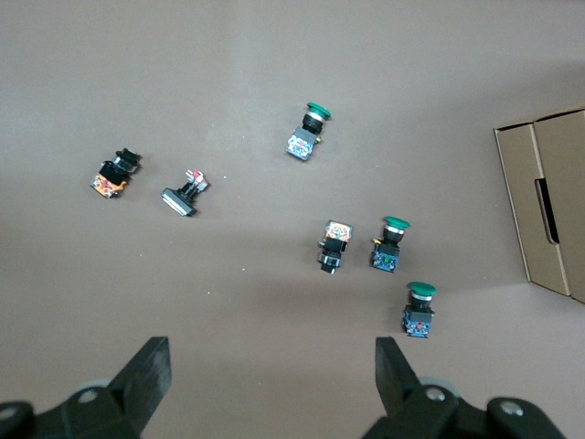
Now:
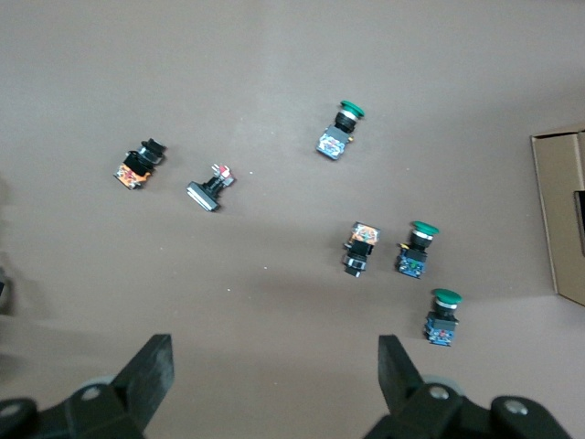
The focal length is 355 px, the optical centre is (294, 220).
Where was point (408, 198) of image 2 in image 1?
[378, 195]
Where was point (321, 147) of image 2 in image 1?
[290, 149]
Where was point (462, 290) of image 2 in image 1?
[437, 282]
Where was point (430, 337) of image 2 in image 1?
[407, 330]
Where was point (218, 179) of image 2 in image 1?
[192, 185]
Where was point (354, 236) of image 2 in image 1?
[327, 234]
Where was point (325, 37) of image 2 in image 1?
[290, 43]
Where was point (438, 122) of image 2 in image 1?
[403, 119]
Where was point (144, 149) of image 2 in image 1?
[119, 159]
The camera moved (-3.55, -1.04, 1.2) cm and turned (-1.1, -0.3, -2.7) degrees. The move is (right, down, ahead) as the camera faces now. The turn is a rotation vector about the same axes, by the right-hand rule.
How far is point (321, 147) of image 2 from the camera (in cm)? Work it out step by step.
In image 1: (290, 149)
Lens distortion: small
With the camera's turn undone = (290, 149) rotated by (1.1, 0.3, 2.7) degrees = (295, 142)
Shift in x = 295 - 321 = -26 px
Pixels from centre = 295 - 294 = 1 px
Depth = (focal length × move right - pixels from centre × move ahead) / shift = (355 × (-3.55) - 1 × 1.2) / (-26) = (-1260.25 - 1.2) / (-26) = -1261.45 / (-26) = 48.5 cm
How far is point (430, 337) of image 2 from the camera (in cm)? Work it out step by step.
In image 1: (407, 330)
Lens distortion: small
With the camera's turn undone = (407, 330) rotated by (1.1, 0.3, 2.7) degrees = (403, 328)
Shift in x = 403 - 430 = -27 px
Pixels from centre = 403 - 294 = 109 px
Depth = (focal length × move right - pixels from centre × move ahead) / shift = (355 × (-3.55) - 109 × 1.2) / (-27) = (-1260.25 - 130.8) / (-27) = -1391.05 / (-27) = 51.5 cm
